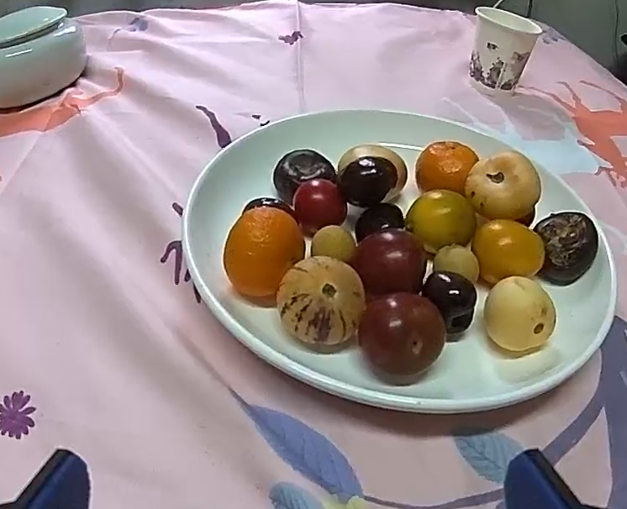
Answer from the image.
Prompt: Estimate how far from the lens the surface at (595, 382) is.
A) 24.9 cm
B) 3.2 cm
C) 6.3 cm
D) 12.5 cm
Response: A

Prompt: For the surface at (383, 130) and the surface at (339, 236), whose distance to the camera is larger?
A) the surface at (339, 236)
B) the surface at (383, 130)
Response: B

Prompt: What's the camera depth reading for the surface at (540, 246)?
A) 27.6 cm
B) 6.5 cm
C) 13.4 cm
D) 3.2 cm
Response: A

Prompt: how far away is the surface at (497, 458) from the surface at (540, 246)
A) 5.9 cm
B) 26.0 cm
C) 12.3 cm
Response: C

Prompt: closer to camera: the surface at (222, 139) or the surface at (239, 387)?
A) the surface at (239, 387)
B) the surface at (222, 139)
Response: A

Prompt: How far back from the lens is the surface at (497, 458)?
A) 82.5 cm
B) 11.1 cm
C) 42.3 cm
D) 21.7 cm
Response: D

